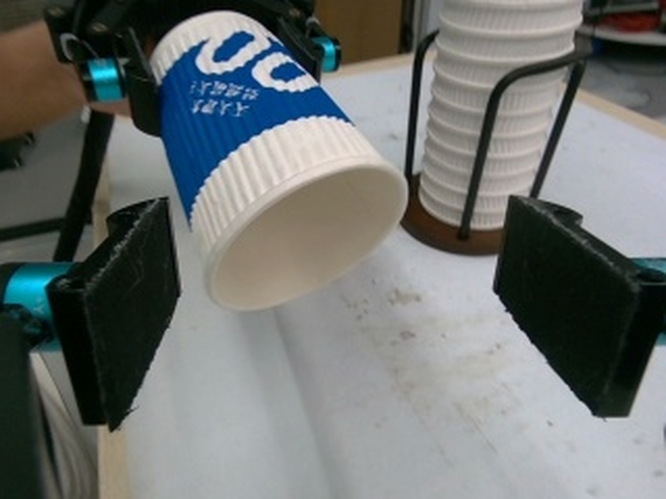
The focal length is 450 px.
how much further back is point [463, 263] compared to the cup at [277, 136]
(Unit: cm) Roughly is fine. -> 19cm
Where along the depth axis is point [440, 300], counting from the camera in cm? Roughly is fine. -> 29cm
Looking at this photo, what's the depth of point [229, 67] in cm? Roughly is fine. -> 14cm
Depth reading at point [367, 325] in cm? Roughly is fine. -> 28cm
closest to cam between point [371, 179] and point [473, 373]? -> Point [371, 179]
Please tell me the depth of point [388, 350] as seen from the camera. (Unit: cm) Roughly is fine. -> 26cm
Any idea how far point [388, 350] is from point [367, 325] in cm? Roughly is fine. -> 2cm
